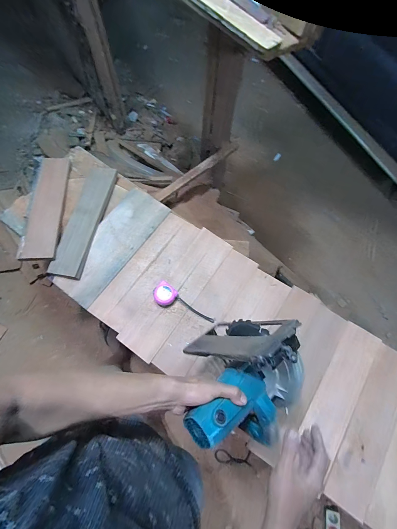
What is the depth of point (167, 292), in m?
0.763
